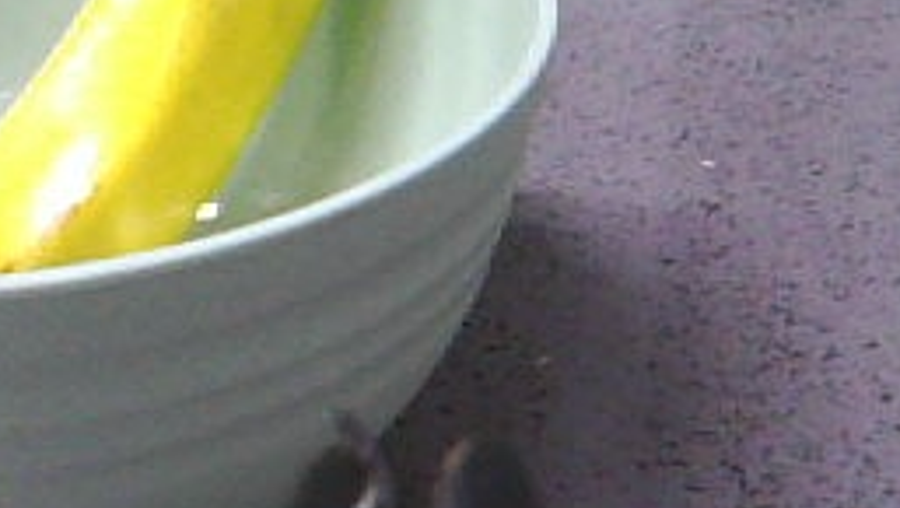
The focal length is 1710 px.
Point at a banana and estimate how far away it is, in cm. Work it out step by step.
Position in the image: (134, 124)
Edge pixels: (86, 1), (251, 136)
Size in the image = sqrt((251 - 86)**2 + (136 - 1)**2) = 213 px
Physical size ~ 4.3 cm
Depth = focal length * physical size / size in the image = 1710 * 4.3 / 213 = 34.5 cm
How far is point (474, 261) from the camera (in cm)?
27.4
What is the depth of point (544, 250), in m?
0.406
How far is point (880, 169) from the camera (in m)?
0.442
